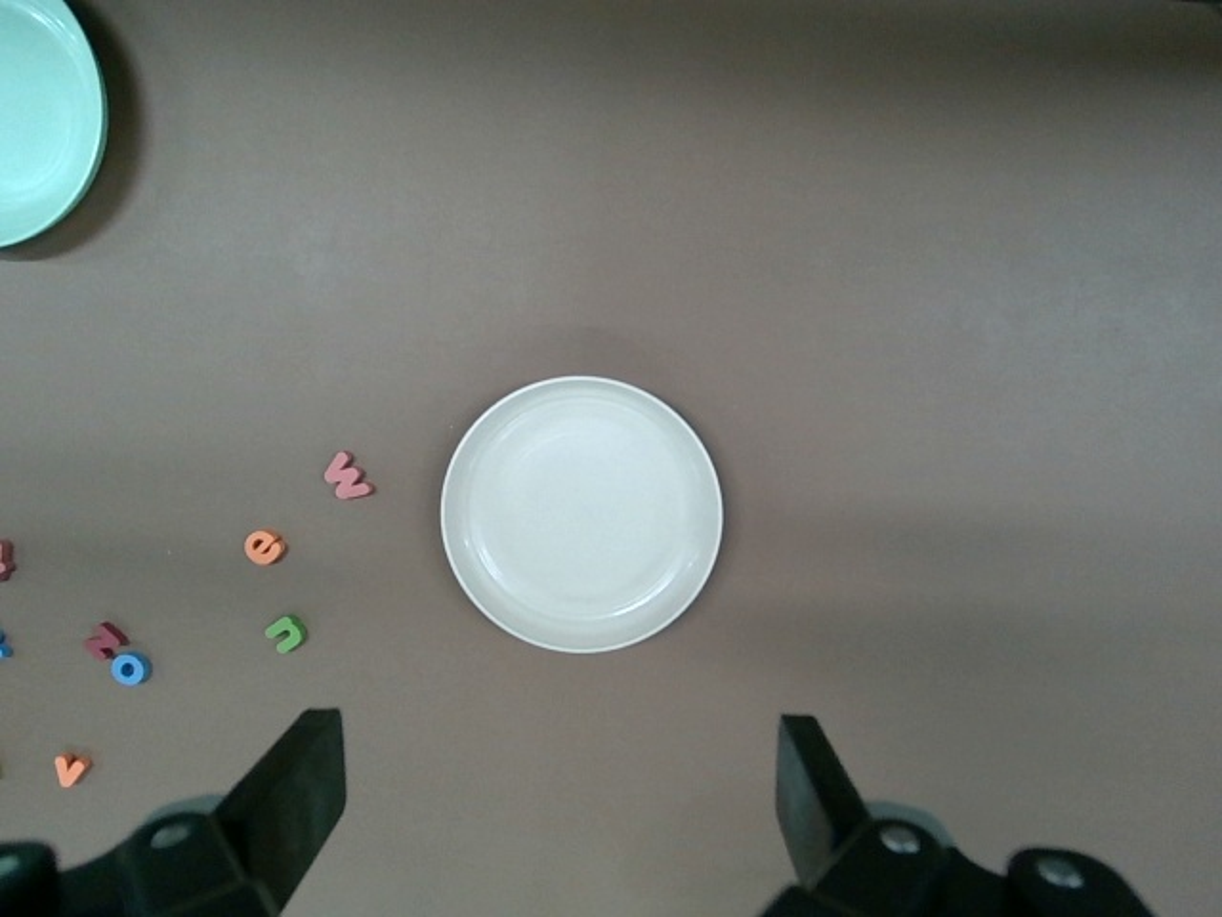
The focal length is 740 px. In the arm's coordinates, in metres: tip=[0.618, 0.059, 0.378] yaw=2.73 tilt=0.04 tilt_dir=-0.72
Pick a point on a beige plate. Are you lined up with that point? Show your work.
Beige plate: pixel (583, 512)
Spot straight below the gripper: (615, 490)
Error right in the image ~ -0.023 m
Error up in the image ~ -0.017 m
Image right, in the arm's axes = (cos(yaw), sin(yaw)) = (cos(2.73), sin(2.73)) = (-0.916, 0.400)
Image up, in the arm's axes = (-sin(yaw), cos(yaw)) = (-0.400, -0.916)
Move = error right * image right + error up * image up = -0.023 * (-0.916, 0.400) + (-0.017) * (-0.400, -0.916) = (0.028, 0.006) m
New position = tip + move = (0.618, 0.059) + (0.028, 0.006) = (0.646, 0.065) m
Distance to move = sqrt(0.028**2 + 0.006**2) = 0.029 m
Lined up (within 0.02 m)? 0.029 >= 0.02, so no
